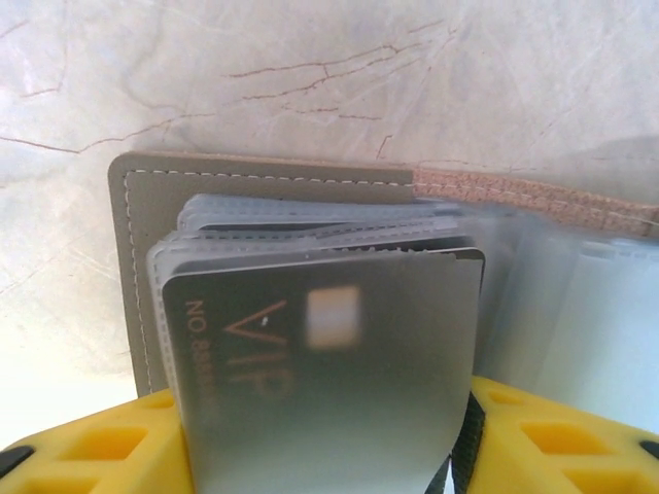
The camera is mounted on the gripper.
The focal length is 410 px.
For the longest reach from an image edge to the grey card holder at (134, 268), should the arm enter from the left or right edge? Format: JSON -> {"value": "right"}
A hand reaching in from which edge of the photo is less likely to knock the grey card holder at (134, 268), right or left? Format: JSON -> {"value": "right"}
